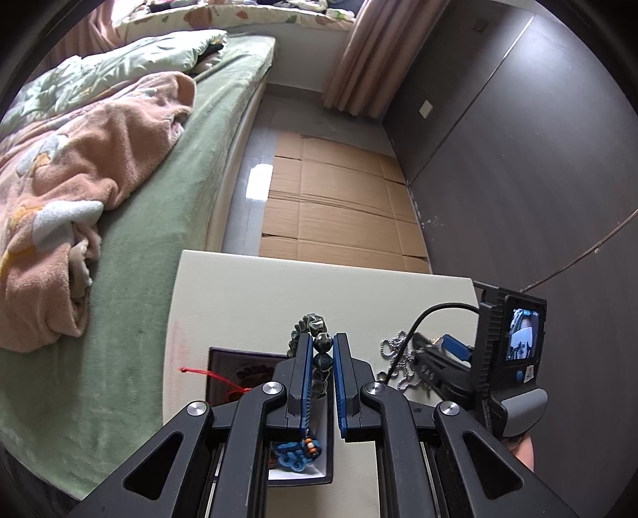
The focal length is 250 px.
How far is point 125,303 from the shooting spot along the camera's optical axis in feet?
0.68

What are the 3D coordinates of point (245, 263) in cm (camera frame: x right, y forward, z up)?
(-8.5, 26.9, 1.5)

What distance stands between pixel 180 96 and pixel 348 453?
64.6 cm

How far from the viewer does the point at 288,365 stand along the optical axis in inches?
3.87

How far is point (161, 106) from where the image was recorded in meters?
0.29

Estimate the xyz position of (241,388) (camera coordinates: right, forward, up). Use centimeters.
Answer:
(-6.7, 18.5, -9.4)

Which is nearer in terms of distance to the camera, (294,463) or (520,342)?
(520,342)

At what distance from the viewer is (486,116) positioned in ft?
1.98

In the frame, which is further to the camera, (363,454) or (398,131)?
(398,131)

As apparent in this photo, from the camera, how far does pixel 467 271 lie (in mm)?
746

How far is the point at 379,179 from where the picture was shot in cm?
110.3

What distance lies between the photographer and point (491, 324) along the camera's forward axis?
0.462ft

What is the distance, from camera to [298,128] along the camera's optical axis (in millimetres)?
1132

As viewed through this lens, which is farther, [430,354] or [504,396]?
[430,354]

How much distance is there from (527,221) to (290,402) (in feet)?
2.52

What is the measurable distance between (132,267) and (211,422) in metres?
0.25

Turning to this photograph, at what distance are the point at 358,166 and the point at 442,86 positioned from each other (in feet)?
2.05

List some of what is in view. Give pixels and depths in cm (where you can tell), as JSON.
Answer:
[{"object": "dark beaded bracelet", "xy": [322, 347]}, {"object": "black jewelry box", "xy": [223, 367], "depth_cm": 18.3}]
